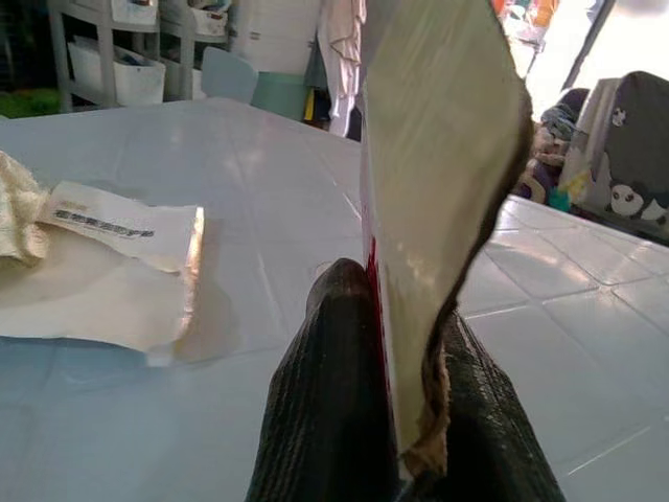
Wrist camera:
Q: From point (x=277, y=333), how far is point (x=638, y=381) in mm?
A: It's about 235 millimetres.
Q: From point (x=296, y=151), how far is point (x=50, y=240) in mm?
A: It's about 334 millimetres.
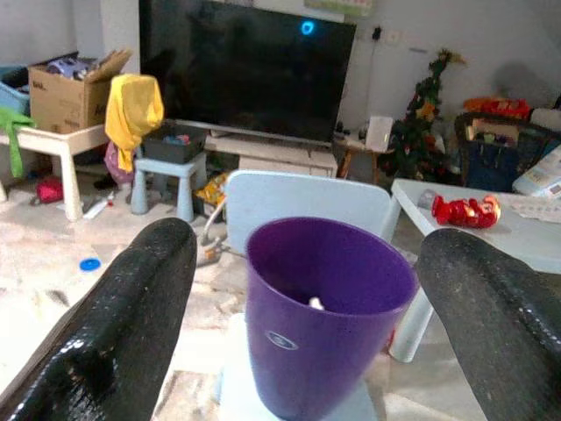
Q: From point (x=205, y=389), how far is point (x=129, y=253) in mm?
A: It's about 1020 millimetres.
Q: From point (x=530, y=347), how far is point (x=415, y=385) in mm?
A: It's about 1171 millimetres.
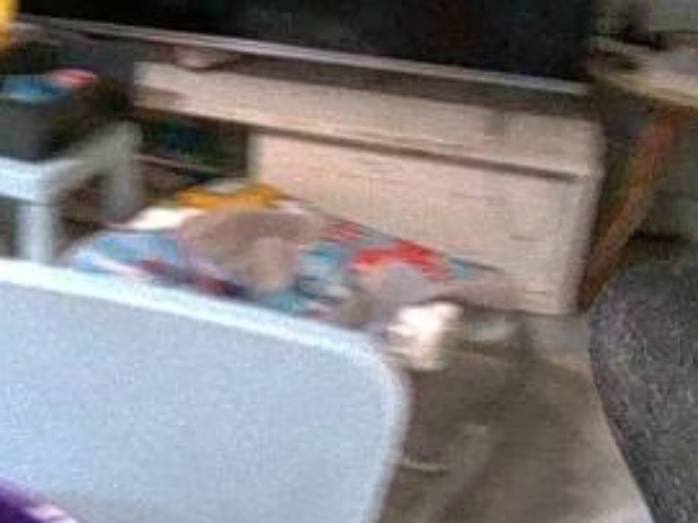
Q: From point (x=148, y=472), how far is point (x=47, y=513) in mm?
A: It's about 109 millimetres.
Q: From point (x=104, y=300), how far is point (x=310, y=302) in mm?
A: It's about 954 millimetres.
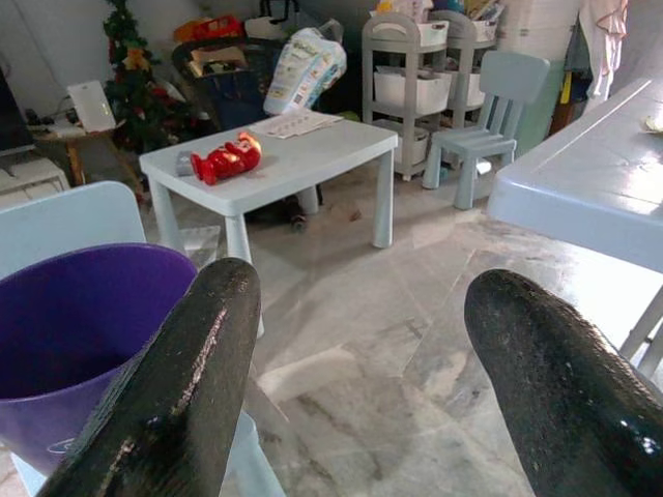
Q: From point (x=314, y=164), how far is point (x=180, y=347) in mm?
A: It's about 1157 millimetres.
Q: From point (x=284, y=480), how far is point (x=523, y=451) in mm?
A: It's about 946 millimetres.
